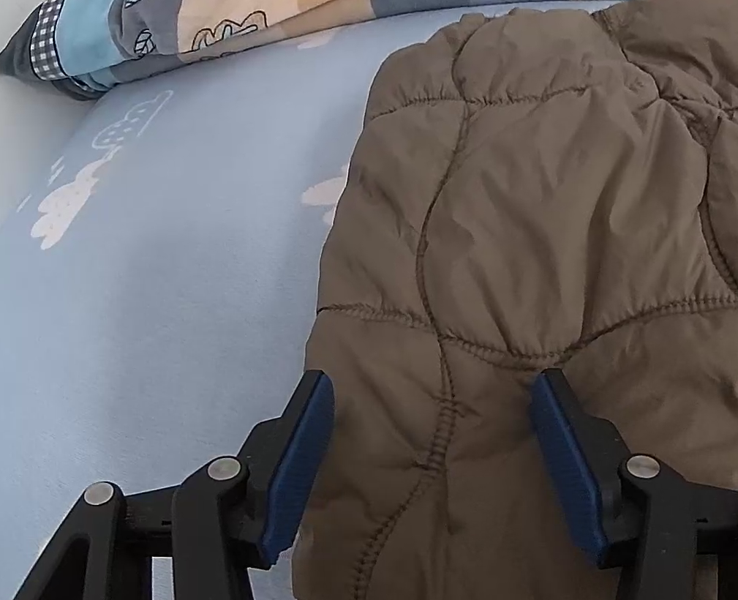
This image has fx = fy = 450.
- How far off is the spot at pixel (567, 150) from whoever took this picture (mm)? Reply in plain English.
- Estimated at 127 mm.
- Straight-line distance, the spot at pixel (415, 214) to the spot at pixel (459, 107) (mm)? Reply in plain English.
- Just about 53 mm.
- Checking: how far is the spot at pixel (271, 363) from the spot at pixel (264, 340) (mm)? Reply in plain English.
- Approximately 16 mm.
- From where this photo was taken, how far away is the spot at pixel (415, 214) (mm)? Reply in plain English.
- Its depth is about 140 mm.
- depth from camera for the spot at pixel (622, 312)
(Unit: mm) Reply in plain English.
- Its depth is about 103 mm.
